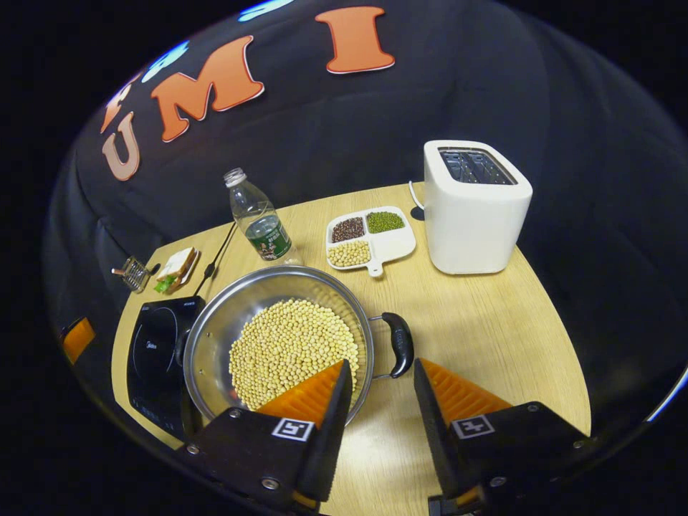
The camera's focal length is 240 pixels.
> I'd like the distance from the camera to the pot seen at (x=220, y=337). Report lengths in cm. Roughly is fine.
It's 29 centimetres away.
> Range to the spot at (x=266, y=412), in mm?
The depth is 79 millimetres.
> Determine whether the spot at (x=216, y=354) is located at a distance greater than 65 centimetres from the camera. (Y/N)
N.
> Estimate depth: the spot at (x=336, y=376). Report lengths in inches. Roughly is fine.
It's 5 inches away.
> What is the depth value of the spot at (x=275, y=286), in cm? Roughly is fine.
Close to 32 centimetres.
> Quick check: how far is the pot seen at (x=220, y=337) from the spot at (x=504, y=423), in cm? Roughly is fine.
Somewhere around 35 centimetres.
